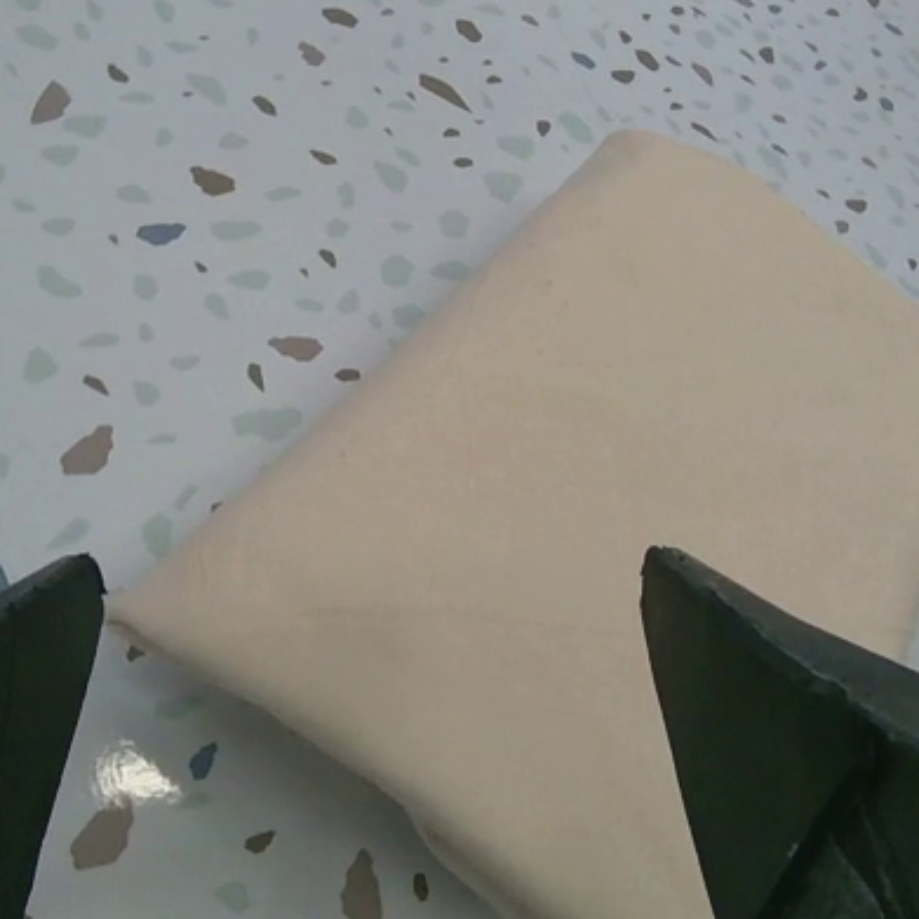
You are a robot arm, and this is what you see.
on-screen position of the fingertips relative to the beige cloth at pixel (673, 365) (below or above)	below
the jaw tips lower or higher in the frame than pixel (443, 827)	higher
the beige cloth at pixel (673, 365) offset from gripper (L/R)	10 cm to the right
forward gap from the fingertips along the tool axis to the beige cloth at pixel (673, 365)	15 cm
